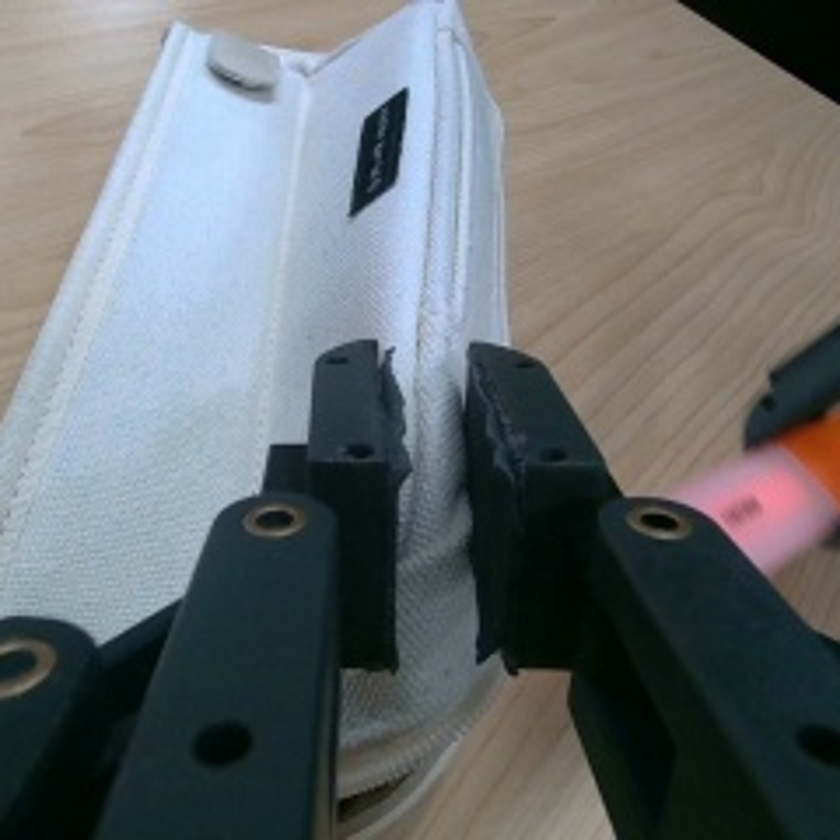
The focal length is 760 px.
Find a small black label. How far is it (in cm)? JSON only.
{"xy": [383, 138], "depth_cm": 18.5}
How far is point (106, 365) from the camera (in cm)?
17.9
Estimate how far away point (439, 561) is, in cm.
10.5
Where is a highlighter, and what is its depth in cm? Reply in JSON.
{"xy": [778, 498], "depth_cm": 17.0}
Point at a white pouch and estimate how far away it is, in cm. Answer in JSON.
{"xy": [278, 246], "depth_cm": 20.8}
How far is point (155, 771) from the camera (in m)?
0.049
